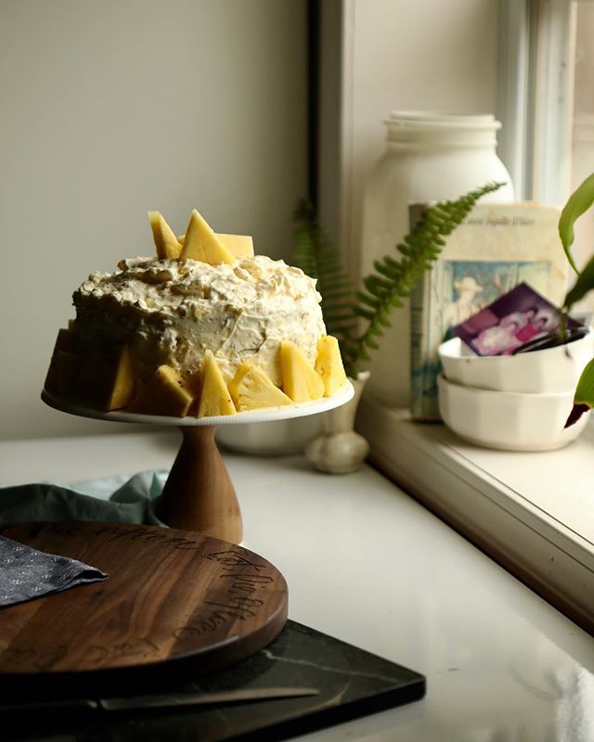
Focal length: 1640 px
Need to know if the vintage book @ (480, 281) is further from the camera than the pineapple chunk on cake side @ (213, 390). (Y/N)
Y

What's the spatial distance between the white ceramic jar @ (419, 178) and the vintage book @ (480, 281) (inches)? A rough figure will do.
approx. 5 inches

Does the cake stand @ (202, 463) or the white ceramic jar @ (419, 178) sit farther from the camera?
the white ceramic jar

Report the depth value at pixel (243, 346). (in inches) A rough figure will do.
approx. 53 inches

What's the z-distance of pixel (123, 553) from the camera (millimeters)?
approx. 1317 millimeters

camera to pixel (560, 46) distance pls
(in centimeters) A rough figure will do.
approx. 175 centimeters

